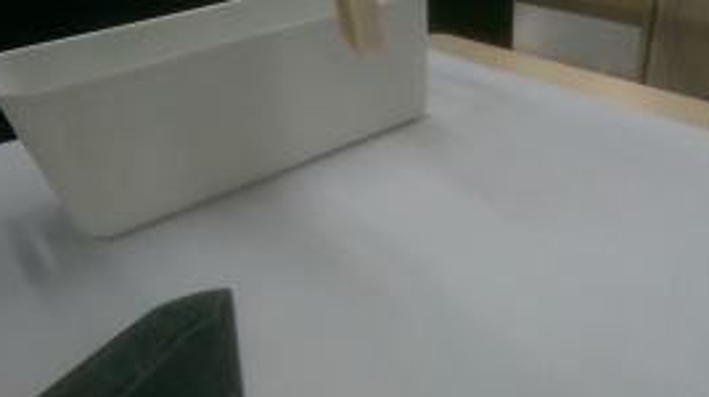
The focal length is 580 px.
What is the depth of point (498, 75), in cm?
52.1
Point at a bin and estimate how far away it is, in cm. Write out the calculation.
Location: (210, 88)
Edge pixels: (31, 152), (428, 38)
Size in the image = √((428 - 31)² + (152 - 38)²) = 413 px
Actual size ≈ 26.0 cm
Distance = focal length · actual size / size in the image = 580 · 26.0 / 413 = 36.5 cm
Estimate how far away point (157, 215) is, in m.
0.357
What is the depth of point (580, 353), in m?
0.254
